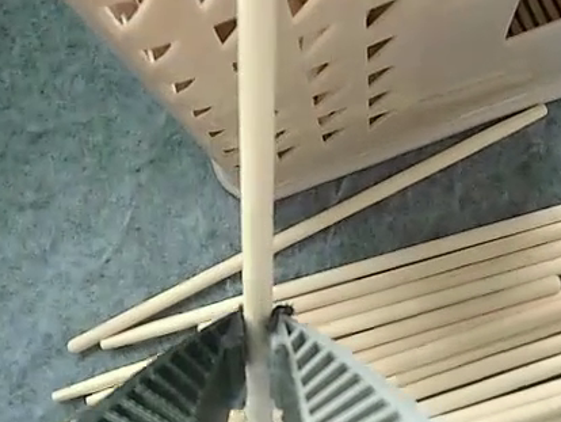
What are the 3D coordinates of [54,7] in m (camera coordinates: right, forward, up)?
(-0.099, 0.272, 0.089)

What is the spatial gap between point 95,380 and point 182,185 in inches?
3.20

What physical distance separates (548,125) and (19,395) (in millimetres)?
221

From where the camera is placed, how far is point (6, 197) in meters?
0.25

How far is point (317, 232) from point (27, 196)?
12.2 cm

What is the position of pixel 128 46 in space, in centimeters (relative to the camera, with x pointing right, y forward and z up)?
(-3.0, 12.0, 3.2)

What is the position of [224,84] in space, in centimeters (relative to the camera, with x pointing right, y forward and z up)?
(-1.3, 14.5, 3.0)

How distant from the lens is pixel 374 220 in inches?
8.90

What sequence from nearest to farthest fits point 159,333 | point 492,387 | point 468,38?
point 468,38 → point 492,387 → point 159,333

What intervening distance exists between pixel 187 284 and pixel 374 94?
0.327 ft

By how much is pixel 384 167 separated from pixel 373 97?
0.06 m

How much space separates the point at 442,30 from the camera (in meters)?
0.15

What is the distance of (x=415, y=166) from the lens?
0.23 metres

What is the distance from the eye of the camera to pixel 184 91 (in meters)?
0.14

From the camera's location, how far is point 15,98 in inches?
10.43

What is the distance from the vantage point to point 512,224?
0.21m

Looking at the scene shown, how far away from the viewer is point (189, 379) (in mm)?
107

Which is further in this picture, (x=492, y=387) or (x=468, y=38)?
(x=492, y=387)

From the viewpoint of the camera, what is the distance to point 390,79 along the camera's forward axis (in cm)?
17.0

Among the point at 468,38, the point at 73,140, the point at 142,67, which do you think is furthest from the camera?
the point at 73,140

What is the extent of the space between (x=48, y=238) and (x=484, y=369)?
173mm

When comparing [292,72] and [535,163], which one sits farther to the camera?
[535,163]
